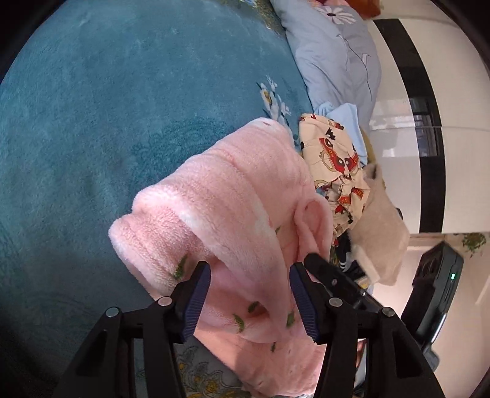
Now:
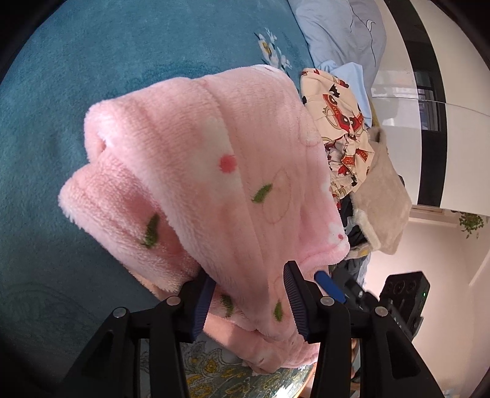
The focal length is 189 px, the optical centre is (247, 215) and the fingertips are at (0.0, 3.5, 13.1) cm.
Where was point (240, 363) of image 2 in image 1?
[240, 387]
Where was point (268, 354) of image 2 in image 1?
[267, 378]
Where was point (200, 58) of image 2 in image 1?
[209, 114]
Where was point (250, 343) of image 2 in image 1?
[251, 366]
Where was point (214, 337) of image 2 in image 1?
[218, 357]
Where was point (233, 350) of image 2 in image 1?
[234, 371]
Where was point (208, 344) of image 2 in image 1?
[210, 365]
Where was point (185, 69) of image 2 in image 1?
[197, 125]
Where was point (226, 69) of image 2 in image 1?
[233, 126]
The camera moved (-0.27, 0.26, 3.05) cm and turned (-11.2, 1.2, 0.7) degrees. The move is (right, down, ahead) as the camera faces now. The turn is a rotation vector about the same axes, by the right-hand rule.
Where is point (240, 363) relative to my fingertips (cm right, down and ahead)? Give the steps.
In image 1: (240, 387)
Lens distortion: too large to triangulate
Depth by eye: about 20.5 cm
Right of the camera: about -1.0 cm
Down from the camera: about 20.9 cm
Offset = (right, down, depth) - fingertips = (-1.0, 20.9, 20.5) - (0.0, 3.5, 13.1) = (-1.0, 17.4, 7.4) cm
Would the fingertips close on that exact spot? no
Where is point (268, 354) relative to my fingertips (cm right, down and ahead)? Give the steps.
In image 1: (267, 378)
Lens distortion: too large to triangulate
Depth by eye: about 19.0 cm
Right of the camera: about 2.6 cm
Down from the camera: about 17.5 cm
Offset = (right, down, depth) - fingertips = (2.6, 17.5, 19.0) - (0.0, 3.5, 13.1) = (2.6, 14.0, 5.9) cm
Would the fingertips close on that exact spot? no
